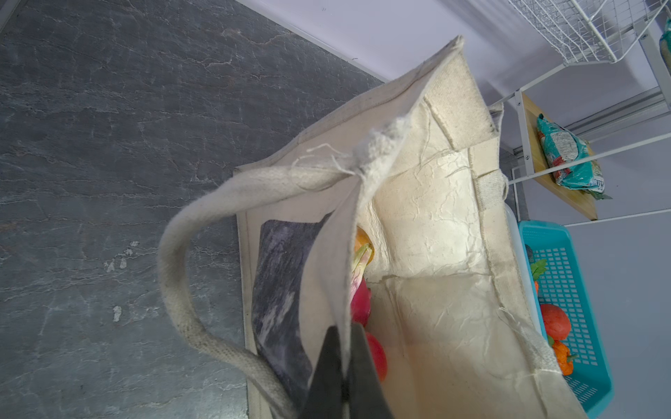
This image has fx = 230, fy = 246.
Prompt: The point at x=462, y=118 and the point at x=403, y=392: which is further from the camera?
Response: The point at x=403, y=392 is further away.

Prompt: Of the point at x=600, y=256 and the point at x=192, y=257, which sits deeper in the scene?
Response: The point at x=600, y=256, by depth.

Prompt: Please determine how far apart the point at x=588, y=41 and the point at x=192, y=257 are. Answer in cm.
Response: It's about 60.1cm.

